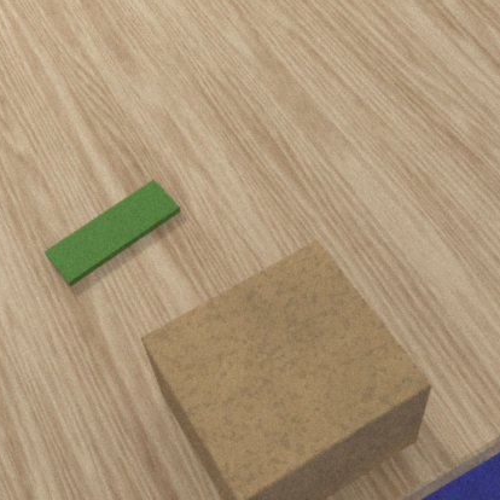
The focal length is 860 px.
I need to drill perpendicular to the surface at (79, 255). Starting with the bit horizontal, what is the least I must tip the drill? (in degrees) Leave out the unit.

90

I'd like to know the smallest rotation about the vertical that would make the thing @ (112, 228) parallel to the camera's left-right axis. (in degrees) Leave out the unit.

39

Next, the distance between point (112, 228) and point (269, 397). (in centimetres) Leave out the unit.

19.3

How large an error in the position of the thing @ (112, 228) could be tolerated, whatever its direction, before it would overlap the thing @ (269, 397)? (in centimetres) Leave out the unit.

9.7

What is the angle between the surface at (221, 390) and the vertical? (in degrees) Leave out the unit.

90

